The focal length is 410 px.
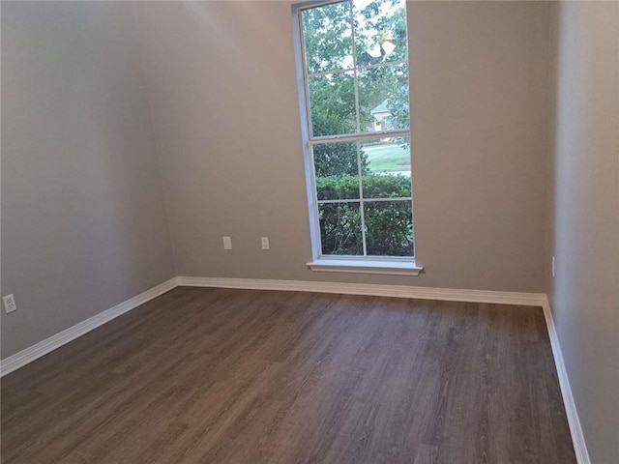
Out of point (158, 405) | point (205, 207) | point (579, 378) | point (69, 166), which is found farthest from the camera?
point (205, 207)

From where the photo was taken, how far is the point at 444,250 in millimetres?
2994

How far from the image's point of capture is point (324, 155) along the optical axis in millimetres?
3289

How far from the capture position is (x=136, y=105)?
11.5 ft

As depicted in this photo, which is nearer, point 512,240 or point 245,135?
point 512,240

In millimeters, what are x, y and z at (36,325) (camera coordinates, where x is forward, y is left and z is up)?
(2748, 1816, -620)

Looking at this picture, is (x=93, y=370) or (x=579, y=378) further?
(x=93, y=370)

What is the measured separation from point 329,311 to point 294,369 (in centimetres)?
79

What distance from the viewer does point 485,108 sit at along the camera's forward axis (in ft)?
8.80

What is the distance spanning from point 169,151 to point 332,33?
5.61 ft

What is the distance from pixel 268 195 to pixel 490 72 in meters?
1.84

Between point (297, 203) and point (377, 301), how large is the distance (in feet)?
3.28

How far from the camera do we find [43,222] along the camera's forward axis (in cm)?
277

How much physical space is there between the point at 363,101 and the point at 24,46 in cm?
228

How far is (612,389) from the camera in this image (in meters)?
1.07

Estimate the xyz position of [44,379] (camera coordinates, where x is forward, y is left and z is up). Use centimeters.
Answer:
(245, 157, -87)

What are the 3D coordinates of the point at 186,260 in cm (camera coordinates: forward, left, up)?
(389, 116, -27)

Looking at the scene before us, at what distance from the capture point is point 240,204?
3.55m

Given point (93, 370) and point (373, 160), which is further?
point (373, 160)

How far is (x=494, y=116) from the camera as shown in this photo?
105 inches

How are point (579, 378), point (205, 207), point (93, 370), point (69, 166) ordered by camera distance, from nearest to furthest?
point (579, 378) < point (93, 370) < point (69, 166) < point (205, 207)

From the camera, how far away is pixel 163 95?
3.56m

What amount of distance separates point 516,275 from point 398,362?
1.16 m
